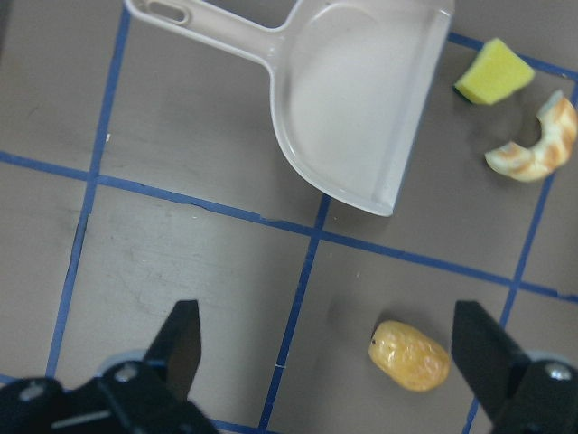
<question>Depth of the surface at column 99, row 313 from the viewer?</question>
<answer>17.0 in</answer>
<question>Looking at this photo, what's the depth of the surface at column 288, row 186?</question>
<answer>17.8 in</answer>
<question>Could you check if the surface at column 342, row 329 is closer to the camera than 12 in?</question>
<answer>No</answer>
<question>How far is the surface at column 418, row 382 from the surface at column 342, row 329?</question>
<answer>3.9 in</answer>
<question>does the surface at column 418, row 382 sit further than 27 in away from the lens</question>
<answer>No</answer>
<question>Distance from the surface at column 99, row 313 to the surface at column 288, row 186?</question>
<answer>9.3 in</answer>
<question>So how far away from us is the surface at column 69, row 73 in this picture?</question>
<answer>16.6 in</answer>
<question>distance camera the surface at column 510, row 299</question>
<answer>19.0 in</answer>
